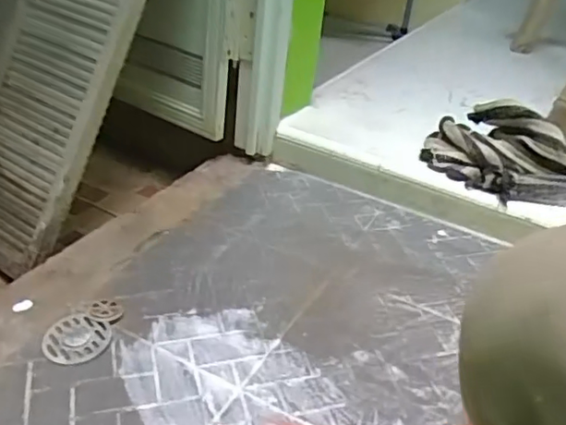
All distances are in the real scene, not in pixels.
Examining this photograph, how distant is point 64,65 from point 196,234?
0.33 m

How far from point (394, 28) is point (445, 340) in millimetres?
1747

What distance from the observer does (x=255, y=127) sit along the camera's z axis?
1.03 metres

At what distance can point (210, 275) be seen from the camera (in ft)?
2.58

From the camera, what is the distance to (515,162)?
942mm

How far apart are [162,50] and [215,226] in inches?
14.21

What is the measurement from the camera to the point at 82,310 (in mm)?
703

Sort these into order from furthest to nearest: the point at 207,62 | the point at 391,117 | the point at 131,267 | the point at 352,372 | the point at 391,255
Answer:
1. the point at 391,117
2. the point at 207,62
3. the point at 391,255
4. the point at 131,267
5. the point at 352,372

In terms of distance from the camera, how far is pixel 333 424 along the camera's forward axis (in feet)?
1.97

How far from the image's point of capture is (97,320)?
26.94 inches

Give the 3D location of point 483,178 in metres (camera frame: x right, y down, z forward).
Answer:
(0.314, -0.053, 0.894)

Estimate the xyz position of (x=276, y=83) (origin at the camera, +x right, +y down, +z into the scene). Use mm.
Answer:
(-11, -226, 1000)

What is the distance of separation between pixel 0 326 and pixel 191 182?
1.304 ft

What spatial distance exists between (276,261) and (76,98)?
1.273 ft

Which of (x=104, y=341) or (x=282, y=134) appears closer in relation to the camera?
(x=104, y=341)

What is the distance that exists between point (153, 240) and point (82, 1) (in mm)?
391

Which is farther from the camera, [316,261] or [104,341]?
[316,261]

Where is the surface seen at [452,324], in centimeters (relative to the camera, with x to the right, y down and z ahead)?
(22.3, 14.7, 74.7)

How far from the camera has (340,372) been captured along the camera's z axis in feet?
2.17

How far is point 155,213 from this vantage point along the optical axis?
35.32 inches

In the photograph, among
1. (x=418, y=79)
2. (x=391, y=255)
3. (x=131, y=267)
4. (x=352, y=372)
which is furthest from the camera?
(x=418, y=79)

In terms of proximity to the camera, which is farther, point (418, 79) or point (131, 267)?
point (418, 79)

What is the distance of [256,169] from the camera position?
104.2 centimetres
